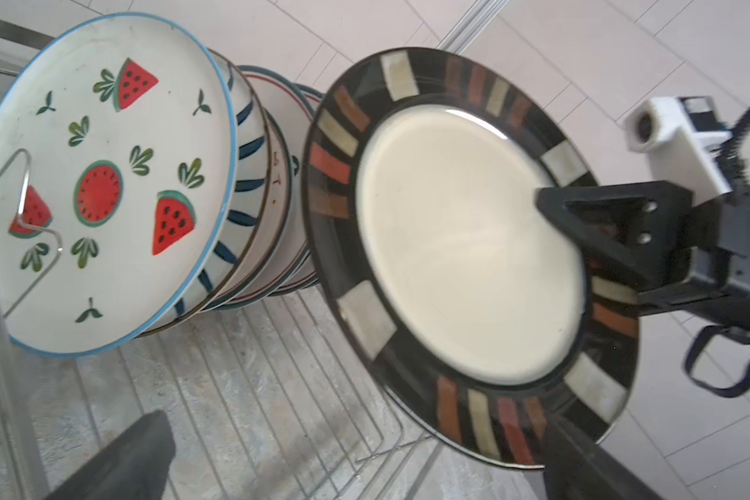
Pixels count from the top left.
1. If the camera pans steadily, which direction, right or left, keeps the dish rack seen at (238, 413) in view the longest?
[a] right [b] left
[b]
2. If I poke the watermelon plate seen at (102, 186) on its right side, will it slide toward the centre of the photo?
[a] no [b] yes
[a]
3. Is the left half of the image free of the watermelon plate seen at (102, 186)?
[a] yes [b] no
[b]
